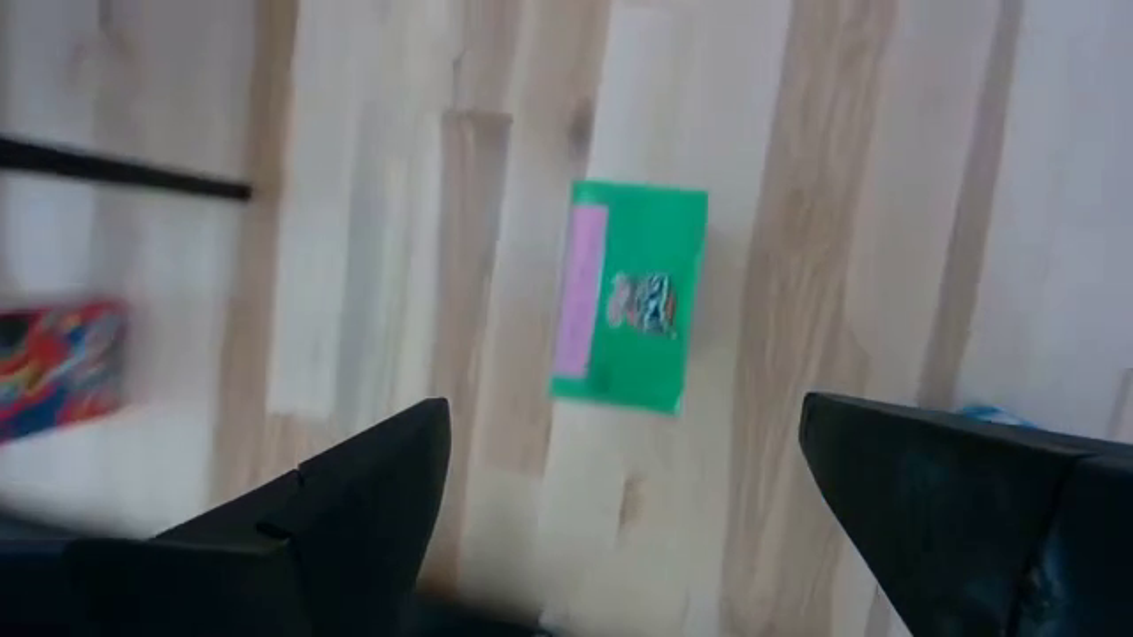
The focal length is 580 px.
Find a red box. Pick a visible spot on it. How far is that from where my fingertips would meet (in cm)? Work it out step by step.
Where the fingertips would meet: pixel (625, 424), depth ≈ 11.0 cm
Red box: pixel (64, 335), depth ≈ 31.9 cm
Ahead = object depth - fingertip depth = 31.9 - 11.0 = 20.9 cm
Right of the fingertips ≈ -29.6 cm
Down from the fingertips ≈ -1.3 cm
Straight-line distance = √(ahead² + right² + down²) = √(20.9² + (-29.6)² + (-1.3)²) = 36.3 cm
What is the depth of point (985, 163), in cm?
26.6
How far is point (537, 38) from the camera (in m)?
0.297
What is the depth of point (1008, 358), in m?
0.273
